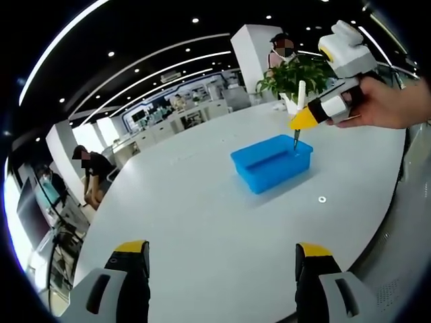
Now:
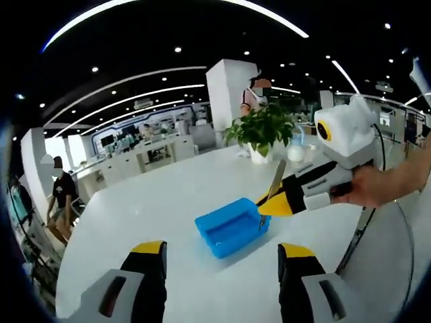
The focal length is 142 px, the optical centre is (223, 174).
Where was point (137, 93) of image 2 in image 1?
[162, 67]
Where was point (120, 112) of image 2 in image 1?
[147, 87]
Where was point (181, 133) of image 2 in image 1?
[214, 98]
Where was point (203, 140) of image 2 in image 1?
[237, 102]
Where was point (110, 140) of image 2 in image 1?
[141, 115]
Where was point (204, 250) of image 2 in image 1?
[241, 187]
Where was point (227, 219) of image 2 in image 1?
[266, 156]
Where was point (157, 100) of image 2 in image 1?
[184, 71]
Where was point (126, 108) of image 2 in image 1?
[154, 83]
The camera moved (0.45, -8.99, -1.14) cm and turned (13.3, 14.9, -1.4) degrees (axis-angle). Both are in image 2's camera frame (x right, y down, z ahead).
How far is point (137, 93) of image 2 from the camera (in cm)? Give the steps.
In image 1: (162, 67)
Lens distortion: too large to triangulate
Depth by eye ≈ 338.7 cm
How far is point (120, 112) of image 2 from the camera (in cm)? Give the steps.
In image 1: (147, 87)
Lens distortion: too large to triangulate
Depth by eye ≈ 387.9 cm
